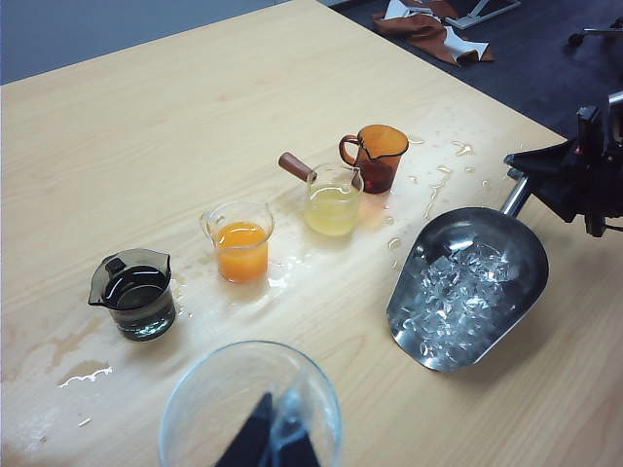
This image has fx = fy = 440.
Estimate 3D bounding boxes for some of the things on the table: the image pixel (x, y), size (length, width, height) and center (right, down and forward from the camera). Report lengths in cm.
1. gray glass pitcher: [133, 284], [5.5, 5.5, 6.0], [-14.6, 5.4, 37.9] cm
2. orange juice glass pitcher: [239, 232], [8.2, 7.1, 5.0], [-6.9, 0.2, 43.9] cm

